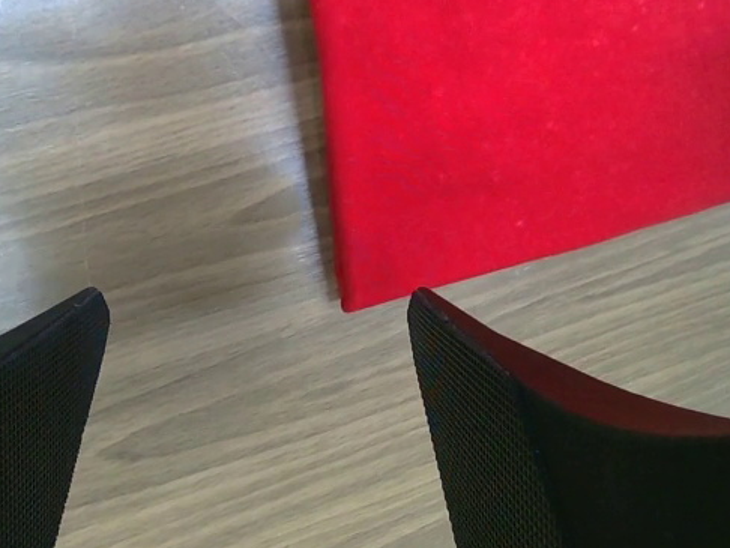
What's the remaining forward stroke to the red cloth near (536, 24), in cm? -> 8.6cm
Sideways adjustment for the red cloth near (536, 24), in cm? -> 8.8cm right
